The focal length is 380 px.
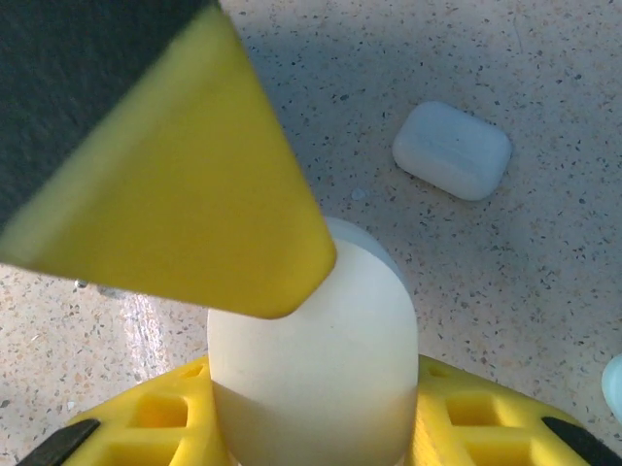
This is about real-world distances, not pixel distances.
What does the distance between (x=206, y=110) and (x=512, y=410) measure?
0.219ft

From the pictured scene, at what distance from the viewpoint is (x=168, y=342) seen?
0.672ft

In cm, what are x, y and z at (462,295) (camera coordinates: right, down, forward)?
(7.9, 3.1, 20.1)

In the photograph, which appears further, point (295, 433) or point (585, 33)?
point (585, 33)

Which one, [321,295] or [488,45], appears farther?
[488,45]

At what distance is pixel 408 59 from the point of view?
0.782ft

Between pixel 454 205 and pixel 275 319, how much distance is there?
173 mm

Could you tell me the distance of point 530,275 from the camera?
0.662 ft

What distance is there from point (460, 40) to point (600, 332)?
188mm

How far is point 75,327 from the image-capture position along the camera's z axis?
0.21m

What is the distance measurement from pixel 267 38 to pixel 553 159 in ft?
0.63

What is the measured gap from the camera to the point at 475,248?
207 millimetres

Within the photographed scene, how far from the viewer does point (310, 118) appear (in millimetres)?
232

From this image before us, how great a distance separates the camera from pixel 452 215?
0.697 feet

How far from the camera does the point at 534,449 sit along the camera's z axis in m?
0.06

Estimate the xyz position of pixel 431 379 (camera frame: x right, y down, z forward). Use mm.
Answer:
(24, 29, 77)

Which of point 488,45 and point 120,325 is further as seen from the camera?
point 488,45
